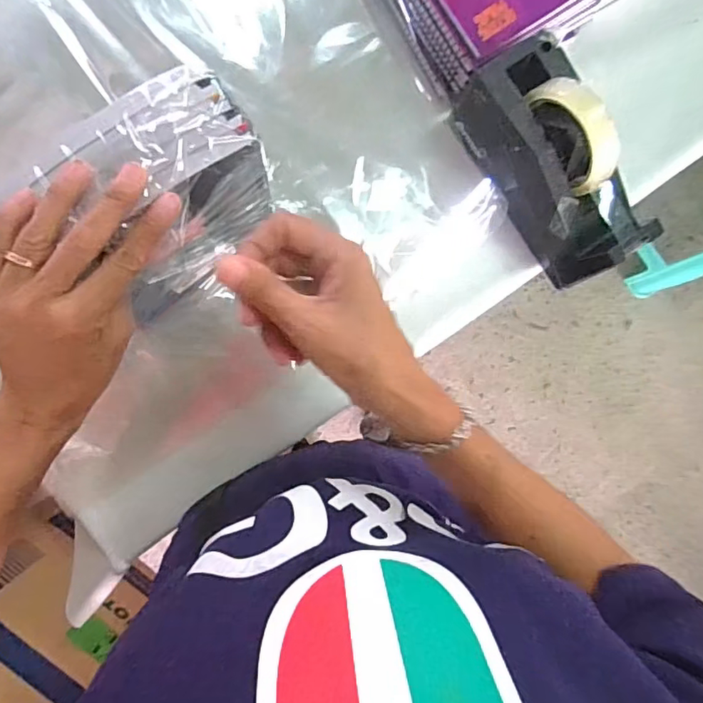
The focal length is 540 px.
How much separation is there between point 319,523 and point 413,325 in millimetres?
252

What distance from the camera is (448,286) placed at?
519 mm

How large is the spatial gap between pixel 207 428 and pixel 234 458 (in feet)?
0.12

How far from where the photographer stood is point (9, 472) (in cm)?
30.6

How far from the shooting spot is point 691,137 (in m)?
0.54

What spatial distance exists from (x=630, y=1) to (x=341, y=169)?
0.32 metres

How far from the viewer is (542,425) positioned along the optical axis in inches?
51.37

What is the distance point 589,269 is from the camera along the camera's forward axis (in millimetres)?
469

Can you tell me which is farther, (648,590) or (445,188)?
(445,188)

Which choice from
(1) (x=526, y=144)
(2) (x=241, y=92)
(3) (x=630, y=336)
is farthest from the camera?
(3) (x=630, y=336)

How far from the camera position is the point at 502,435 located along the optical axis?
1.32 m

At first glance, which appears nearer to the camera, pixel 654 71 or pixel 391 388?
pixel 391 388

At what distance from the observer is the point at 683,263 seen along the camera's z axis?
1173mm

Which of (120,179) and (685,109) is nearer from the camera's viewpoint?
(120,179)

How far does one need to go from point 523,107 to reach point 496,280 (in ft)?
0.51

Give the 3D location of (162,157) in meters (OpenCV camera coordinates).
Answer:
(-0.106, -0.109, 0.305)

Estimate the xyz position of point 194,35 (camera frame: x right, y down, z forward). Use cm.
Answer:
(-13.9, -28.0, 48.2)

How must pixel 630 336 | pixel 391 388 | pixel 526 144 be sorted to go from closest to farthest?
pixel 391 388 → pixel 526 144 → pixel 630 336

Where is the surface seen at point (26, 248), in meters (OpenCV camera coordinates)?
(-0.170, -0.054, 0.285)

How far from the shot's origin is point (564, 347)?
1282mm

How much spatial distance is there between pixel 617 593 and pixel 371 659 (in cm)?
16.8

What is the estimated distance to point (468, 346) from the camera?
1.31 metres

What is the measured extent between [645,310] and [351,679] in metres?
1.38
